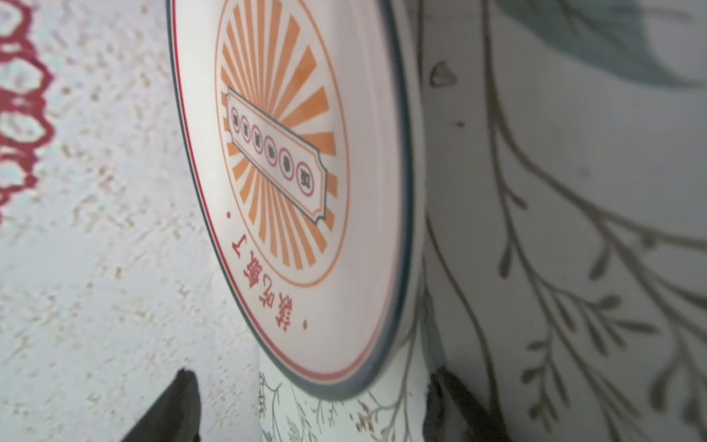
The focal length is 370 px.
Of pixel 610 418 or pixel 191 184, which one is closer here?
pixel 610 418

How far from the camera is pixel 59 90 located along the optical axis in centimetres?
16.1

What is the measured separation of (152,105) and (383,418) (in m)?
0.180

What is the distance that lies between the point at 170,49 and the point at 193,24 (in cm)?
2.8

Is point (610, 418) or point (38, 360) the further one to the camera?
point (38, 360)

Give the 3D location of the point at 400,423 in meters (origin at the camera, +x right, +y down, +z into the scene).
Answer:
(0.014, 0.059, 0.126)

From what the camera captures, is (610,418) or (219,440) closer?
(610,418)

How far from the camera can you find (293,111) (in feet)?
0.397

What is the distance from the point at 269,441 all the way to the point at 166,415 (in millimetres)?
241

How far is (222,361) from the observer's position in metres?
0.312

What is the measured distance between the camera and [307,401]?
19.7cm

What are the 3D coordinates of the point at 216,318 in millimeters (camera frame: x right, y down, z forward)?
(-108, 69, 286)

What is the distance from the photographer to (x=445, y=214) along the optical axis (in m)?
0.087

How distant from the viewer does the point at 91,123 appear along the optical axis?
176mm

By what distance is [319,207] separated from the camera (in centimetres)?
12.4

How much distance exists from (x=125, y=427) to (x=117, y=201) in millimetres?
182

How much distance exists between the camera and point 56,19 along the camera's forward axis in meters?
0.148

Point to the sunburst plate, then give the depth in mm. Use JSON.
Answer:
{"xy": [280, 131], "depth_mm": 131}
